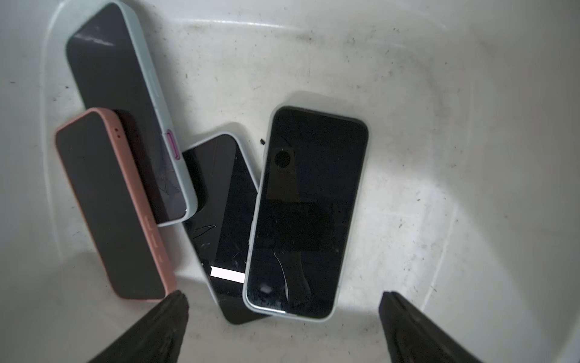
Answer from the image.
How far is the topmost phone at (304, 214) displaced sideways from the gripper fingers? In mm, please.
=> right 15 mm
Along the approach vector, what's the offset from the TCP to the topmost phone at (304, 214)? In mm, please.
=> 64 mm
